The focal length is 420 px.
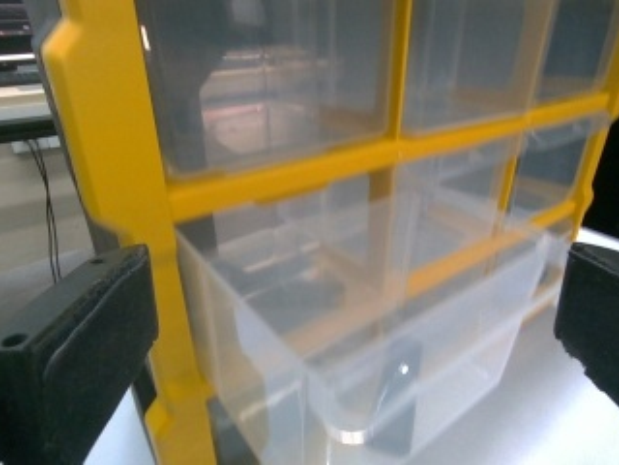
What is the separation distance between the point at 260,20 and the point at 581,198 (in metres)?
0.347

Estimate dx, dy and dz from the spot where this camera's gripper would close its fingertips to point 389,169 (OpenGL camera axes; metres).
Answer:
(0.032, 0.040, -0.105)

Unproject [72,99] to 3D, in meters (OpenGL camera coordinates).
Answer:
(-0.069, 0.038, -0.121)

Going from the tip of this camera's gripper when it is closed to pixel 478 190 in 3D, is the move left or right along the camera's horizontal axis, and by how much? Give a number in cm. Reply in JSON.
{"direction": "right", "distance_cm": 10.4}

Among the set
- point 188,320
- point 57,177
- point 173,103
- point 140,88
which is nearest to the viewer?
point 140,88

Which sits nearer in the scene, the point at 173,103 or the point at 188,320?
the point at 173,103

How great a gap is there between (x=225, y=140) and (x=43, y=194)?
4.090 feet

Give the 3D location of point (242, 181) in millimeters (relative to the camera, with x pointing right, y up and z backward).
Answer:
(-27, 21, -169)

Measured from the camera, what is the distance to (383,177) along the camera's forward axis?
22.1 cm

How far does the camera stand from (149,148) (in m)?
0.138

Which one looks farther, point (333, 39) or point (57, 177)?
point (57, 177)

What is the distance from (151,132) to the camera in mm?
137

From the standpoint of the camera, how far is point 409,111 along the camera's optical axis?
211 millimetres

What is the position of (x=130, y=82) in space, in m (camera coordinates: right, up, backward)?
(-0.055, 0.046, -0.128)

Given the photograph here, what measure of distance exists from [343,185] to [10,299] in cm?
155.2

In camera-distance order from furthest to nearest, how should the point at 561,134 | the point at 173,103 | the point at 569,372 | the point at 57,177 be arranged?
the point at 57,177, the point at 569,372, the point at 561,134, the point at 173,103

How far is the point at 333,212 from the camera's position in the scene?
214 mm

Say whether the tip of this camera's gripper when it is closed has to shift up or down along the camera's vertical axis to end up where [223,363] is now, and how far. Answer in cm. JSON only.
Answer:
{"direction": "down", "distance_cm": 4.4}

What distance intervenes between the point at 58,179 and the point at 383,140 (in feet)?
4.043

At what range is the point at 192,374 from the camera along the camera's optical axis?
0.186 metres

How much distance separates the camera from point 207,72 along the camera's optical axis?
0.504 ft

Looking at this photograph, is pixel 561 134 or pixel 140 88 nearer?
pixel 140 88

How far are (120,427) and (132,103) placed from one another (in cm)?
26.8

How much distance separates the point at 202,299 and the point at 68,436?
0.311 ft

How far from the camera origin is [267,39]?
16.2 centimetres

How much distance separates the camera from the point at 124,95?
12.9 centimetres

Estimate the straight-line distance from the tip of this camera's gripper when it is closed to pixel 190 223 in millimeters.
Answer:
79
